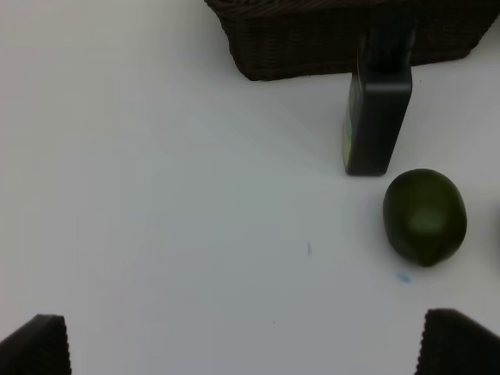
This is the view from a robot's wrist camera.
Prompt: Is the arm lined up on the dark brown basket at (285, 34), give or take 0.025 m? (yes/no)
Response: No

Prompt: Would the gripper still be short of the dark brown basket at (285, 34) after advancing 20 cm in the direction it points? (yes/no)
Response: Yes

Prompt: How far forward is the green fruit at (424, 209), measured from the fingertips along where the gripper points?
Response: 23.6 cm from the fingertips.

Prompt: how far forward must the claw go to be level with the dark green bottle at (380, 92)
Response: The dark green bottle at (380, 92): 26.6 cm.

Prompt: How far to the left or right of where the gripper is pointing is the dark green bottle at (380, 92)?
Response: 10.4 cm right, approximately.

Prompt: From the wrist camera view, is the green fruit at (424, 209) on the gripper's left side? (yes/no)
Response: No

